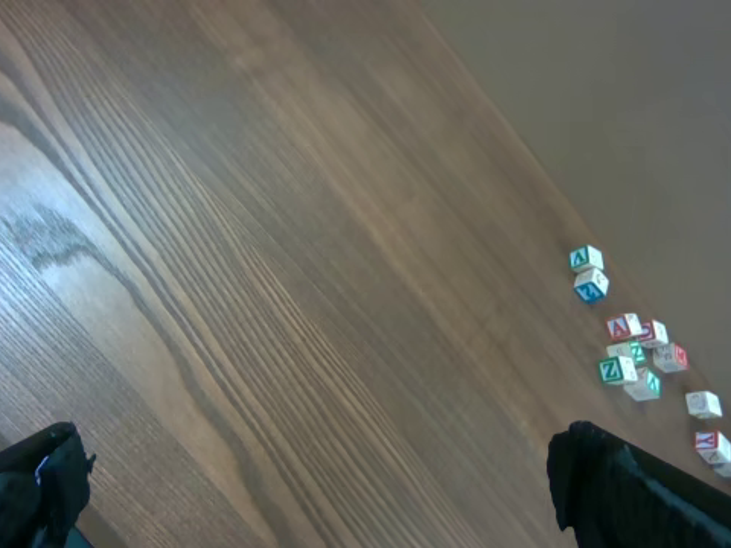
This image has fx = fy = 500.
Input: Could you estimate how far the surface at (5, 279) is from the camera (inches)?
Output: 12 inches
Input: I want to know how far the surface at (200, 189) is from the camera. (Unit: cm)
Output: 42 centimeters
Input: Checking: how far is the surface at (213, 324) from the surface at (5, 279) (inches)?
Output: 6 inches
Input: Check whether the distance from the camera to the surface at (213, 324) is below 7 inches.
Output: No
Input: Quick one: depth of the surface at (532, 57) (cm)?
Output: 69 centimeters
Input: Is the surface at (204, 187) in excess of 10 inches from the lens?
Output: Yes
